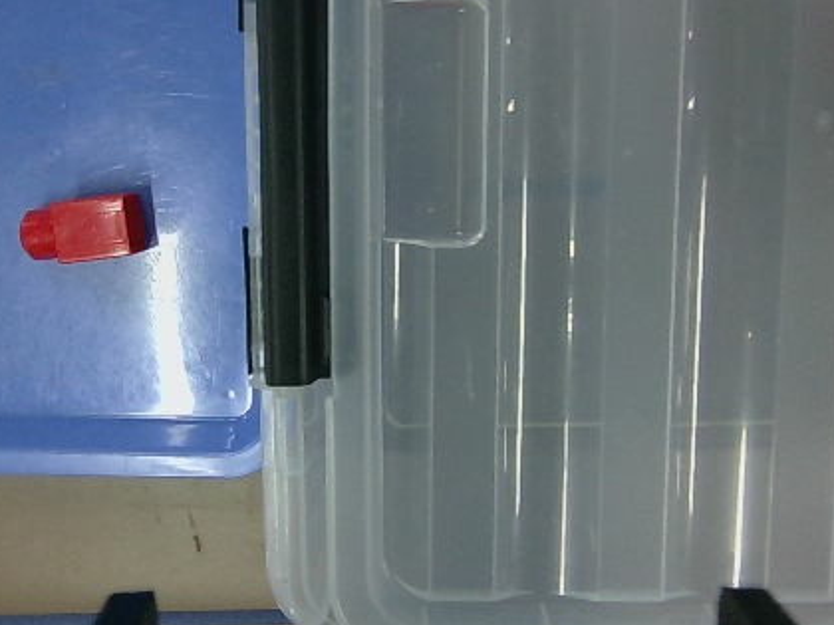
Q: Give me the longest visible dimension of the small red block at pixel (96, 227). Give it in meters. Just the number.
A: 0.061
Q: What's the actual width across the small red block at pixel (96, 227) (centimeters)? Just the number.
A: 3.1
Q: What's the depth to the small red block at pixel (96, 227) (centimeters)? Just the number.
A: 45.9
